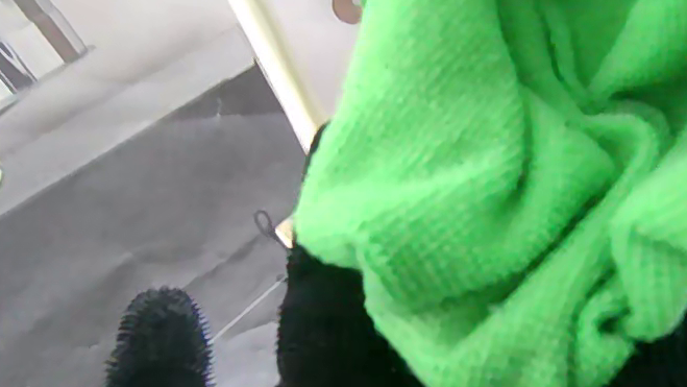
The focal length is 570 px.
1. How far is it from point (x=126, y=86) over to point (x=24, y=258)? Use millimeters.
Approx. 142mm.
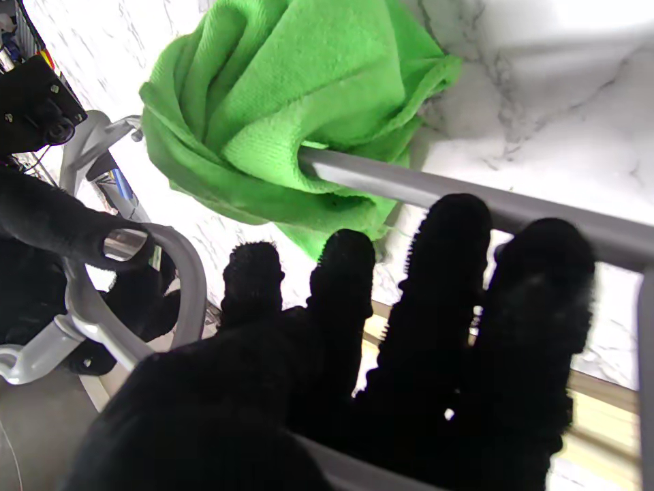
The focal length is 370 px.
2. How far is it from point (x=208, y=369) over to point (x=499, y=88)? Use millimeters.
Approx. 180mm.
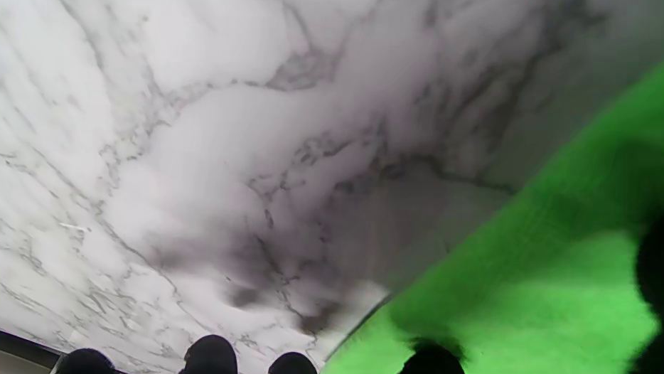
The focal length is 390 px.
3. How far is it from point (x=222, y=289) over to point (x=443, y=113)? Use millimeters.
Approx. 132mm.
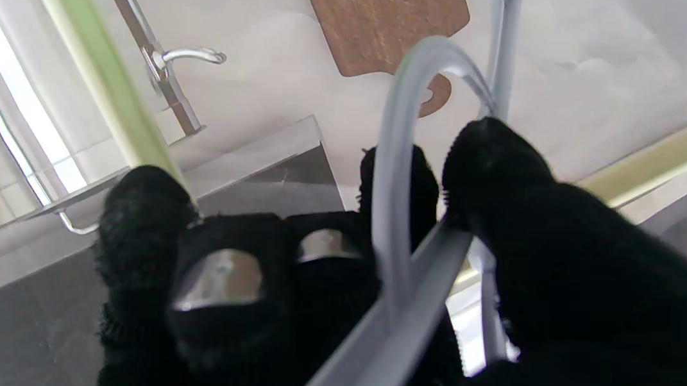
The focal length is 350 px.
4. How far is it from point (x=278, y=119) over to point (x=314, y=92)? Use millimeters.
Approx. 48mm.
